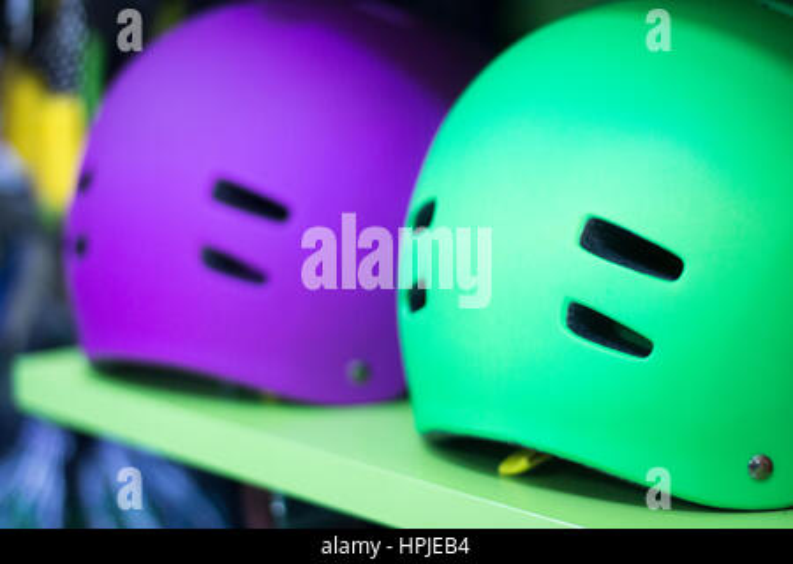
Prompt: Estimate the camera's range to the helmet vent slot located at (x=629, y=251). I need it in cm.
Response: 77.3 centimetres

Prompt: the spot at (x=735, y=302) further than 30 centimetres from cam
Response: Yes

Prompt: Please tell me the depth of the spot at (x=499, y=184) as seen from the camera. I need it in cm.
Response: 78.3 centimetres

Prompt: What's the camera's distance to the spot at (x=568, y=404)? I need it in cm.
Response: 76.7 centimetres

